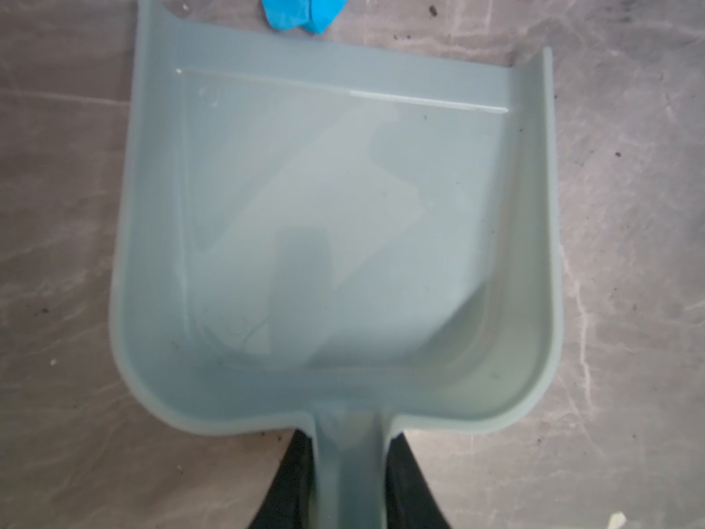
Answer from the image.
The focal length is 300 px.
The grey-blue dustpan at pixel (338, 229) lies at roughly ten centimetres from the camera.
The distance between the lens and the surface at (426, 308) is ten centimetres.
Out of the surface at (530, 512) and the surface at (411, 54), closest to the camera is the surface at (411, 54).
